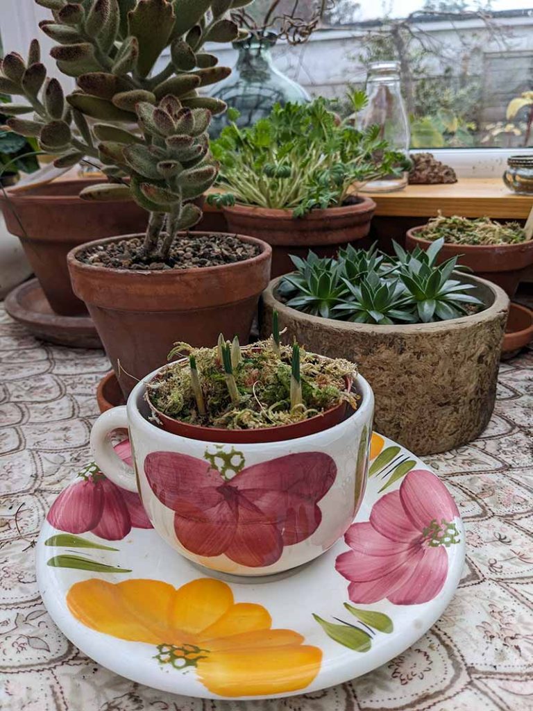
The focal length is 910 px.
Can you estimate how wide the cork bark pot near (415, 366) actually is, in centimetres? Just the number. 13.6
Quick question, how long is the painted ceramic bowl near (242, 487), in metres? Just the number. 0.108
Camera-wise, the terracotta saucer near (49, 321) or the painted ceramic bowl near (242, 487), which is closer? painted ceramic bowl
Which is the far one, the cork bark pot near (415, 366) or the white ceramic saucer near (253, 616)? cork bark pot
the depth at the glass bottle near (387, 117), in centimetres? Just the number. 86.6
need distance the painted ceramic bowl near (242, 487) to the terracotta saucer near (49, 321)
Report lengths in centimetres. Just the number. 38.5
